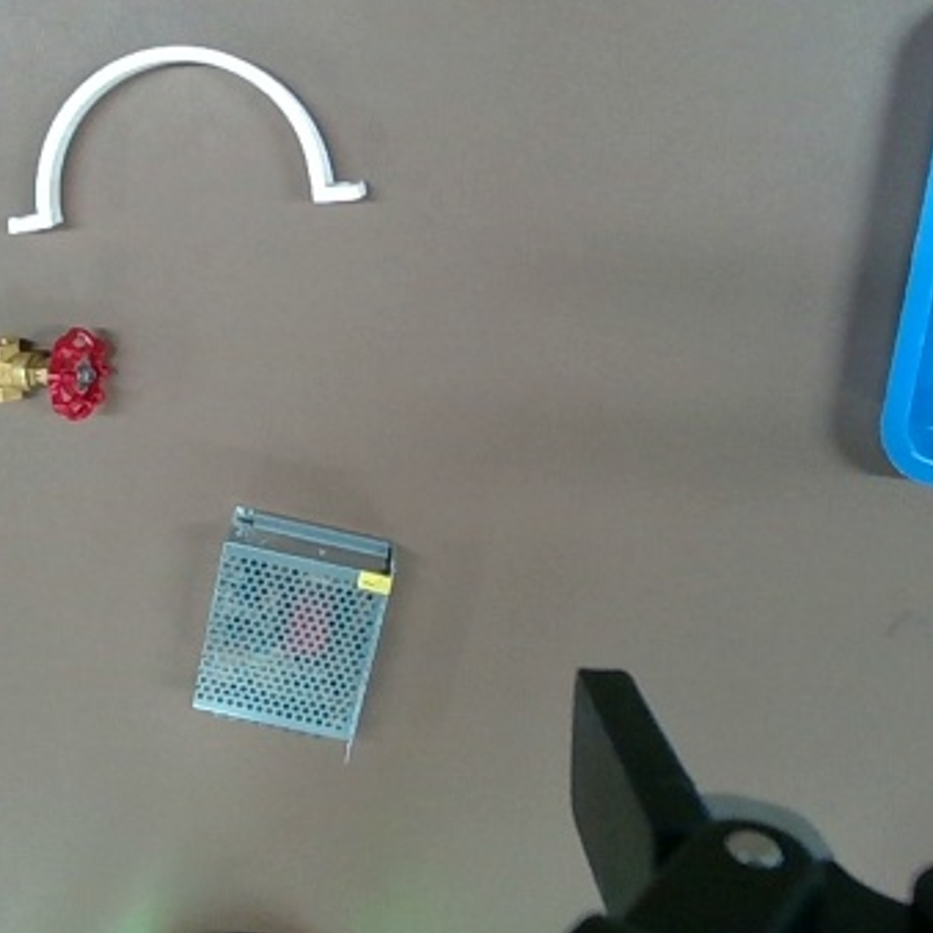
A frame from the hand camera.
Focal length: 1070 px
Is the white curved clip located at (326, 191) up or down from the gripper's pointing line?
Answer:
In the end effector's frame, pointing straight at the white curved clip located at (326, 191) requires the gripper to move up.
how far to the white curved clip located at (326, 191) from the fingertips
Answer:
The separation between the fingertips and the white curved clip located at (326, 191) measures 437 millimetres.
